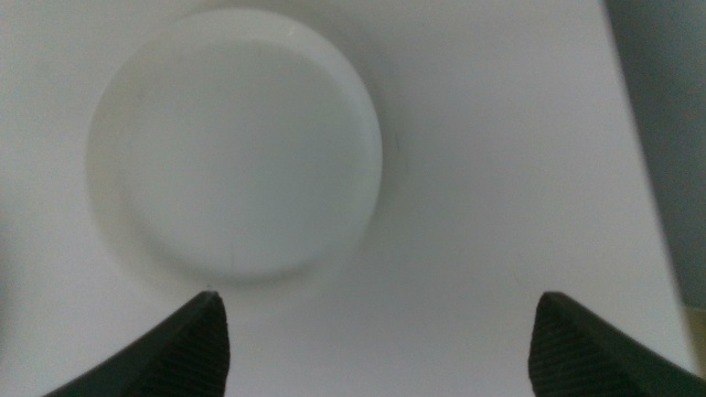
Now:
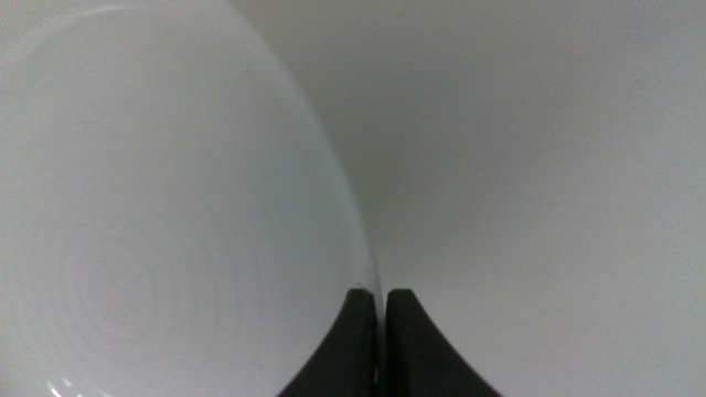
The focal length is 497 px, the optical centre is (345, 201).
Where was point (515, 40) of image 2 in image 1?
[375, 22]
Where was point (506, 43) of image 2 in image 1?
[370, 23]
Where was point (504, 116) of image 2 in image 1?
[370, 60]
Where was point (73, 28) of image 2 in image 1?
out of view
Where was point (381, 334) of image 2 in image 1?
on the gripper
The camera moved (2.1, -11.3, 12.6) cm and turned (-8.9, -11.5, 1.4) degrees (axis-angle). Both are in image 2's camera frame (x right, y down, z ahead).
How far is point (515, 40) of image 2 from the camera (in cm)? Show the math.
In image 1: (375, 22)
Lens distortion: small
With the camera's turn undone = (375, 22) rotated by (8.9, 11.5, -1.4) degrees = (478, -81)
Parallax in y = -81 - 40 = -121 px
Pixels from centre = -81 - 201 = -282 px
Depth = (focal length * move down - pixels from centre * move ahead) / parallax = (497 * (-11.3) - (-282) * 12.6) / (-121) = (-5616.1 - (-3553.2)) / (-121) = -2062.9 / (-121) = 17.0 cm
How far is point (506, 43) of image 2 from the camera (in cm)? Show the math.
In image 1: (370, 23)
Lens distortion: small
With the camera's turn undone = (370, 23) rotated by (8.9, 11.5, -1.4) degrees = (472, -80)
Parallax in y = -80 - 43 = -123 px
Pixels from centre = -80 - 201 = -281 px
Depth = (focal length * move down - pixels from centre * move ahead) / parallax = (497 * (-11.3) - (-281) * 12.6) / (-123) = (-5616.1 - (-3540.6)) / (-123) = -2075.5 / (-123) = 16.9 cm
